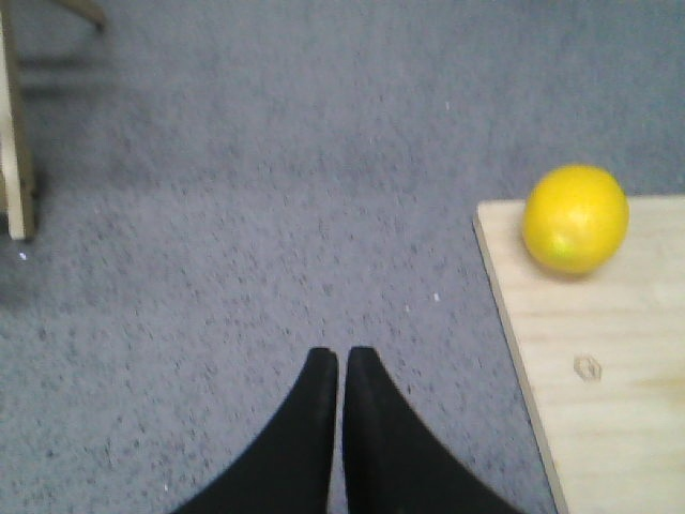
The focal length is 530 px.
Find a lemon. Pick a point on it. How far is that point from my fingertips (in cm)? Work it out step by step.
Where the fingertips would meet: at (341, 385), depth ~ 11.6 cm
Lemon: at (576, 214), depth ~ 34.0 cm
Ahead = object depth - fingertip depth = 34.0 - 11.6 = 22.4 cm
Right of the fingertips ~ 15.0 cm
Down from the fingertips ~ -4.6 cm
Straight-line distance = sqrt(ahead**2 + right**2 + down**2) = sqrt(22.4**2 + 15.0**2 + (-4.6)**2) = 27.3 cm
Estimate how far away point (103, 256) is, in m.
0.40
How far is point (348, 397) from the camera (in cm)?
10.2
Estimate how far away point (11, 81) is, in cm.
38.2
